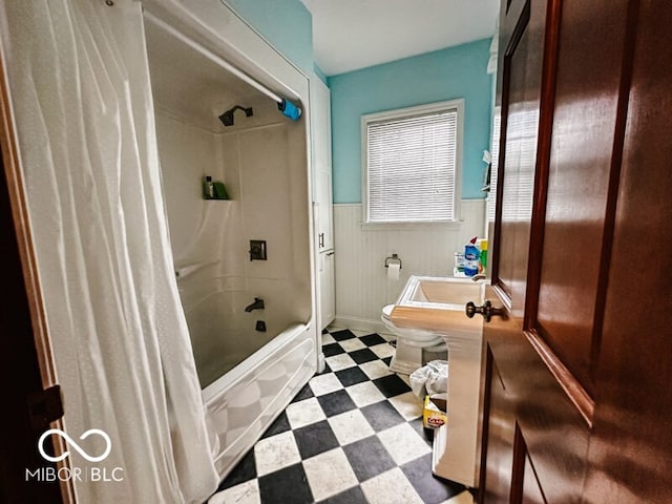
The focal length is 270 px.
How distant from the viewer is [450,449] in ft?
3.66

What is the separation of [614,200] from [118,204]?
0.95 metres

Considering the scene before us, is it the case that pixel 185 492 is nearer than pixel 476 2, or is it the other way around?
pixel 185 492

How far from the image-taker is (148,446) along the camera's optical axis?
0.75m

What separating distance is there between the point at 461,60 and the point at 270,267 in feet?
6.85

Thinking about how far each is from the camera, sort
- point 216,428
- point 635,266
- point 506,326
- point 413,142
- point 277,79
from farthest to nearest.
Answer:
point 413,142 → point 277,79 → point 216,428 → point 506,326 → point 635,266

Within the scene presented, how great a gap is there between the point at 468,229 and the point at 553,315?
6.37ft

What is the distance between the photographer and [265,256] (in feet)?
6.17

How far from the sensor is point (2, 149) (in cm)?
37

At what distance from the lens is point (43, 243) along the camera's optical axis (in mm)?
571

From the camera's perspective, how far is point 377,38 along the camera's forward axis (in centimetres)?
193

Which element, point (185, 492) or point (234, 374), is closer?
point (185, 492)

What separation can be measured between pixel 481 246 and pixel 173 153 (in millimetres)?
1975

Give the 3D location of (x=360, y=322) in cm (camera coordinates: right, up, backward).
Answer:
(24, -69, -263)

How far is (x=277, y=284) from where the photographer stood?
73.7 inches

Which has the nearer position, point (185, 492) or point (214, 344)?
point (185, 492)

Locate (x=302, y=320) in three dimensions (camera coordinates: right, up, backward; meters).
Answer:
(-0.22, -0.46, -1.79)

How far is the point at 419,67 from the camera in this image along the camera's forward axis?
214 cm

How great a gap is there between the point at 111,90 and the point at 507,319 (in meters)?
1.12

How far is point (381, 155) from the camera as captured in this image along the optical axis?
2375mm

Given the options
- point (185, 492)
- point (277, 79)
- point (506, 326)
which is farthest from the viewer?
point (277, 79)

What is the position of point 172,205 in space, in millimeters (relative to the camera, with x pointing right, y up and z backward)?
(-1050, 301, -1729)

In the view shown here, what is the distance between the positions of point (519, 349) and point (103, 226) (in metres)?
0.98
